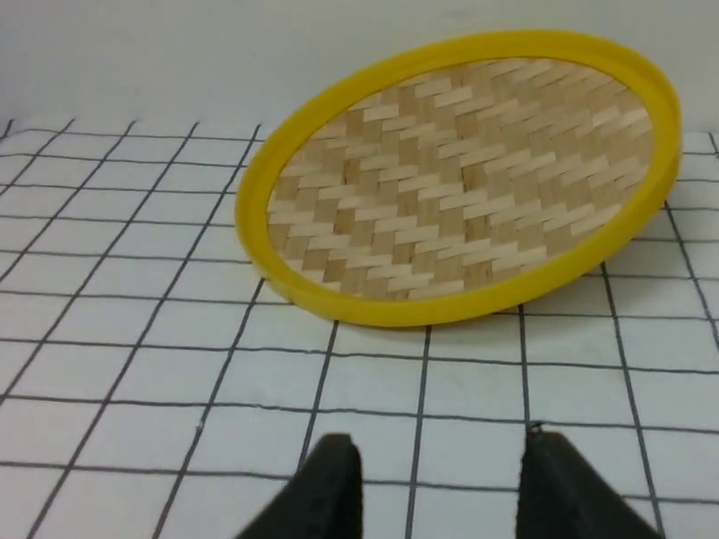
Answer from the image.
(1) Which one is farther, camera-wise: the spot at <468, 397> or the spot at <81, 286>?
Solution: spot at <81, 286>
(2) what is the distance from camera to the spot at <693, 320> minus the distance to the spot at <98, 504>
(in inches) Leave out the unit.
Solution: 3.0
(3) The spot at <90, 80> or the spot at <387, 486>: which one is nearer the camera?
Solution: spot at <387, 486>
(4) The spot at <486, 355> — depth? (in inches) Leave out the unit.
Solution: 15.5
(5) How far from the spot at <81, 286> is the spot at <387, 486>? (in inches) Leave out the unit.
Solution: 8.8
